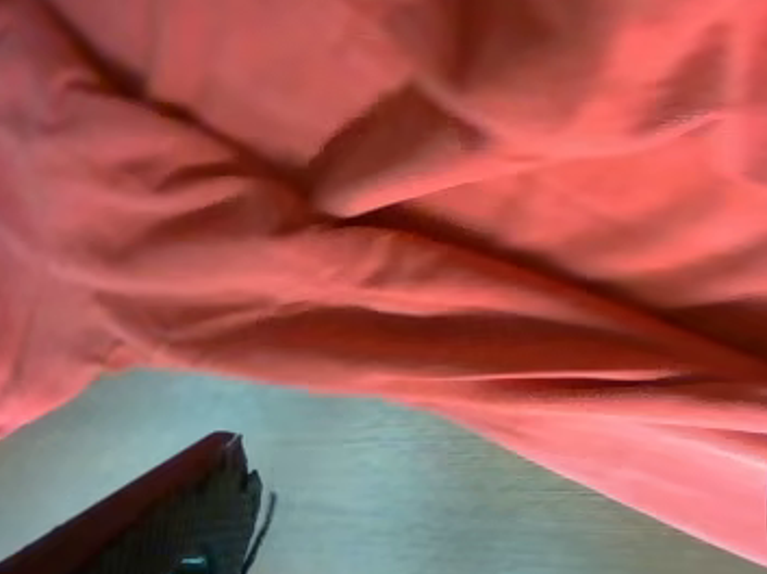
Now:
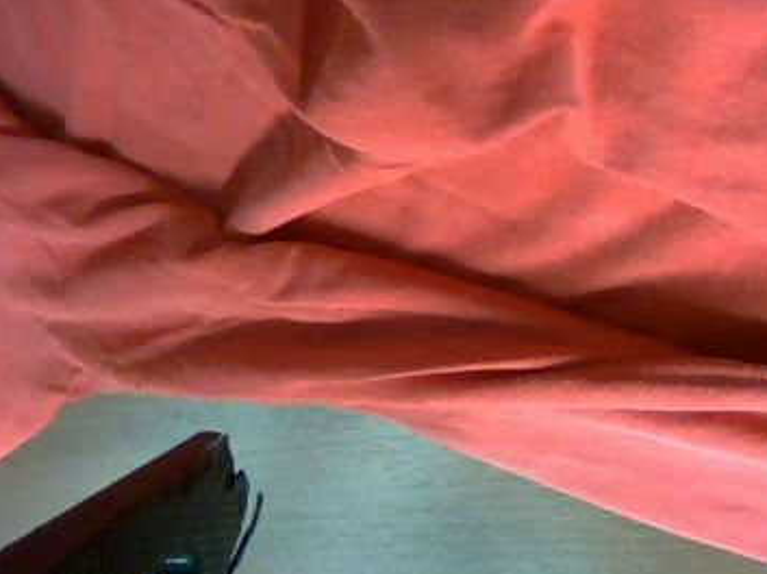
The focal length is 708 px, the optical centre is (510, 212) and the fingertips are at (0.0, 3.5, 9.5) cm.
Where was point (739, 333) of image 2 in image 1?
out of view
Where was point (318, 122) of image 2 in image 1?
[466, 106]
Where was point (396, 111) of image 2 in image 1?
[558, 101]
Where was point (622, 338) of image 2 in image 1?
[727, 355]
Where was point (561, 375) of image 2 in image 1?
[665, 390]
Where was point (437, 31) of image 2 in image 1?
[619, 20]
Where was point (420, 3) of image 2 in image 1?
out of view
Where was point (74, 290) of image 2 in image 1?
[137, 260]
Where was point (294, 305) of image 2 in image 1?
[381, 294]
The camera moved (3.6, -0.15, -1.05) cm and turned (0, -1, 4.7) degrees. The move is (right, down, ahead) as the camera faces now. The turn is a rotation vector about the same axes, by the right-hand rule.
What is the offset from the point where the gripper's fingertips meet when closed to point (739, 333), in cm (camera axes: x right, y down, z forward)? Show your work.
Same point in image 1: out of view, so can't triangulate
Estimated depth ≈ 21.0 cm
Right of the camera = (x − centre x) × depth / focal length = (739 − 510) × 21.0 / 708 = 6.8 cm
Down from the camera = (y − centre y) × depth / focal length = (333 − 212) × 21.0 / 708 = 3.6 cm
From the fingertips = (right, down, depth) − fingertips = (6.8, 3.6, 21.0) − (0.0, 3.5, 9.5) = (6.8, 0.1, 11.5) cm
If I closed now, would that point be between the fingertips? no
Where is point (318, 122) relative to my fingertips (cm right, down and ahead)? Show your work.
Same point in image 1: (466, 106)
Lens distortion: small
Corrected for the turn = (466, 106) rotated by (0, 1, -4.7) degrees = (470, 110)
Shift in x = 470 − 318 = 152 px
Pixels from centre = 470 − 510 = -40 px
Depth = (focal length × move right − pixels from centre × move ahead) / shift = (708 × 3.6 − (-40) × (-1.05)) / 152 = (2548.8 − 42) / 152 = 2506.8 / 152 = 16.5 cm
Right of the camera = (x − centre x) × depth / focal length = (318 − 510) × 16.5 / 708 = -4.5 cm
Down from the camera = (y − centre y) × depth / focal length = (122 − 212) × 16.5 / 708 = -2.1 cm
From the fingertips = (right, down, depth) − fingertips = (-4.5, -2.1, 16.5) − (0.0, 3.5, 9.5) = (-4.5, -5.6, 7.0) cm
If I closed now, would that point be between the fingertips? no
